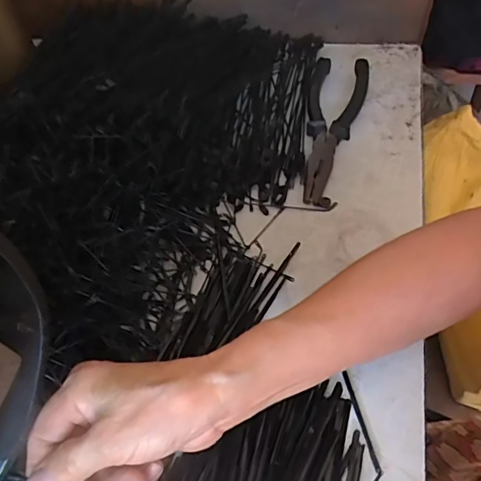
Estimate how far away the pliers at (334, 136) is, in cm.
45.9
